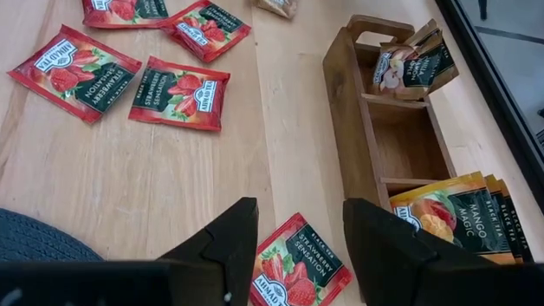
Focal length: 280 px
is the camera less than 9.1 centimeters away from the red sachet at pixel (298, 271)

no

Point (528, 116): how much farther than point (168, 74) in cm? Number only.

154.8

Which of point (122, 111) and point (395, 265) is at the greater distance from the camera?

point (122, 111)

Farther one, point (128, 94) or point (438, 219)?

point (128, 94)

